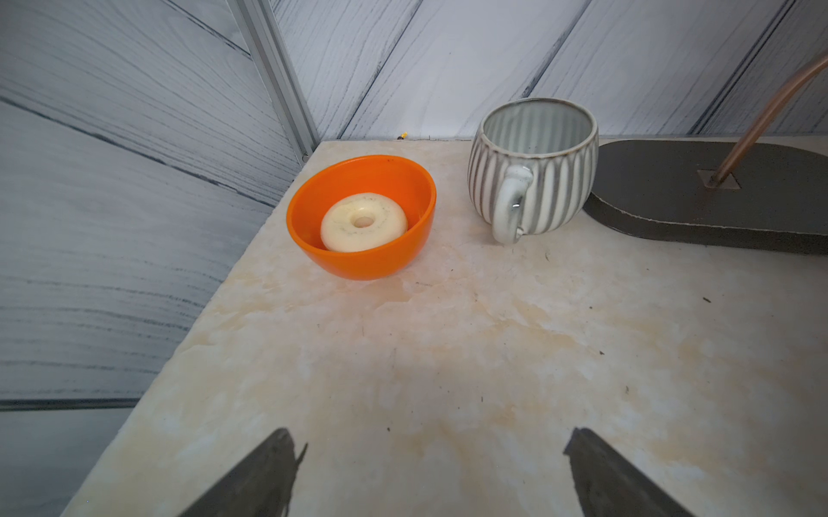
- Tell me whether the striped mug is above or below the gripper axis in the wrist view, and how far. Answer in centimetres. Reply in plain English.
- Roughly 6.2 centimeters up.
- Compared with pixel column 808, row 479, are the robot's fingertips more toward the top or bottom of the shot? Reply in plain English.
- The robot's fingertips are nearer the top of the shot than pixel column 808, row 479.
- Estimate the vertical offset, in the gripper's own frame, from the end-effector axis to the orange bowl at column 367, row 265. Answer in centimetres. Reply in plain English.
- Nudge it 0.3 centimeters up.
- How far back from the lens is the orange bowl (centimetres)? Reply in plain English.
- Looks like 19.8 centimeters.
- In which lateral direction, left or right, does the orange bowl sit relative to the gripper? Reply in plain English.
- Left, no doubt.
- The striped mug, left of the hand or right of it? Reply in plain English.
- It's right for the striped mug.
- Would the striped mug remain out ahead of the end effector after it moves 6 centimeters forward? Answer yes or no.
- yes
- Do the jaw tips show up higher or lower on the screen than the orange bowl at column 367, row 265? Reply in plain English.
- In the photo, the jaw tips appear lower than the orange bowl at column 367, row 265.
